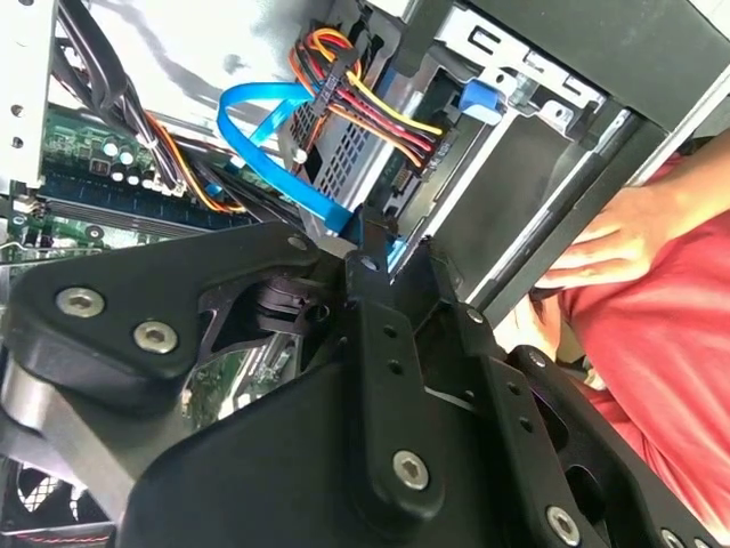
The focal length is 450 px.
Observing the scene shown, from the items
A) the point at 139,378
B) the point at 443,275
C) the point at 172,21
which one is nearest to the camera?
the point at 139,378

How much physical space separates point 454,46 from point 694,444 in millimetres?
711

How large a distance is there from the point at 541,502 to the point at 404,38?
12.9 centimetres

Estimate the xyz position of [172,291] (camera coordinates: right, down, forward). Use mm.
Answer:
(-33, 3, 78)

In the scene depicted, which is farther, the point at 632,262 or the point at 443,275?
the point at 632,262

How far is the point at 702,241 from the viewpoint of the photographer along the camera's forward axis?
0.67 m

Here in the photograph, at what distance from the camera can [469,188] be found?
0.924 ft

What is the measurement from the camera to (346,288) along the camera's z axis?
10.3 centimetres

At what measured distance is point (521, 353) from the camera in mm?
119

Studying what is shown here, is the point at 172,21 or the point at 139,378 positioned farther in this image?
the point at 172,21

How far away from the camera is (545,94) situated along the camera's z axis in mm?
180

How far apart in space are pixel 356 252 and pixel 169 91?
0.762 ft

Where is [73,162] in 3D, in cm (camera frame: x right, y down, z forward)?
(-18.1, -6.8, 28.0)

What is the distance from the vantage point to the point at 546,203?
0.21 meters

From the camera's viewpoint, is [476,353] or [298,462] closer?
[298,462]

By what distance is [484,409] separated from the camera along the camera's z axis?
0.286ft

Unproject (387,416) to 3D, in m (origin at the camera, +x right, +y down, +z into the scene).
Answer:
(0.004, 0.022, 0.070)

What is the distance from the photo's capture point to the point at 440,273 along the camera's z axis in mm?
136

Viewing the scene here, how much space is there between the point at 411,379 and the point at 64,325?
0.05 meters

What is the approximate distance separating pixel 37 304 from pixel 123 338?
1.3 cm

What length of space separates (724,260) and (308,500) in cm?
79.9

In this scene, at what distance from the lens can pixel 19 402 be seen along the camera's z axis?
67 millimetres

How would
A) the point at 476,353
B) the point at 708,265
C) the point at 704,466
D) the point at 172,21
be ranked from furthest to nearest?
the point at 708,265, the point at 704,466, the point at 172,21, the point at 476,353
